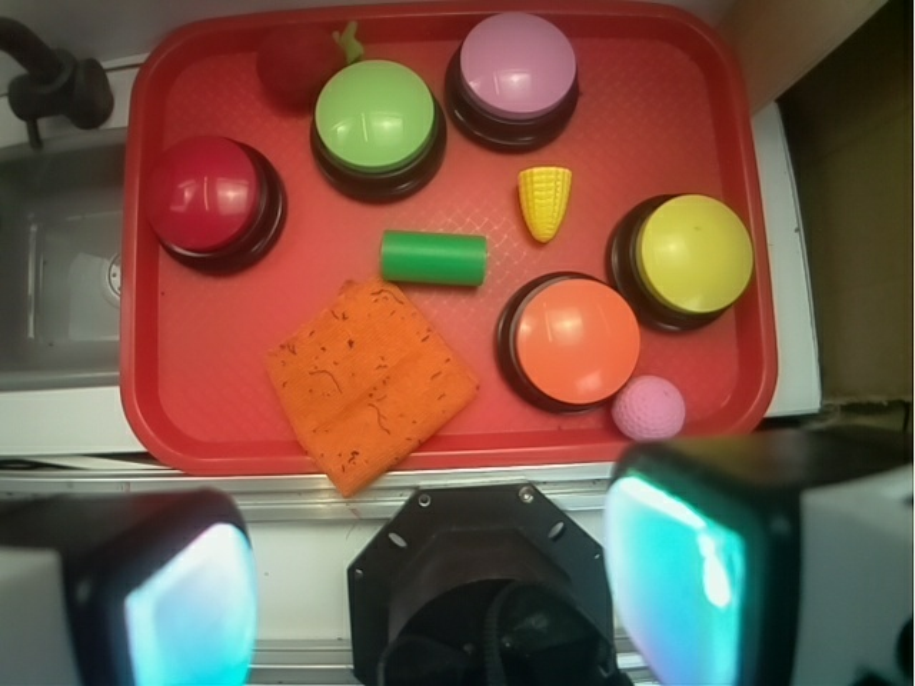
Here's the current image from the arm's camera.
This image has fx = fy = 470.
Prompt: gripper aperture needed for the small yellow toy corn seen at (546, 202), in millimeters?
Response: about 28 millimeters

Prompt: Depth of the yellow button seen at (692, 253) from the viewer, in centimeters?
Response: about 26.2 centimeters

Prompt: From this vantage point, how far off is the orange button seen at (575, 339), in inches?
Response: about 10.3 inches

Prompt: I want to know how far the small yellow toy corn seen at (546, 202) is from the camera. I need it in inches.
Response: about 11.1 inches

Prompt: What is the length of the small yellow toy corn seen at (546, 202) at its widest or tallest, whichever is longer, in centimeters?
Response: about 4.6 centimeters

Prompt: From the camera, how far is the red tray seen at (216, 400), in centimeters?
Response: about 29.8 centimeters

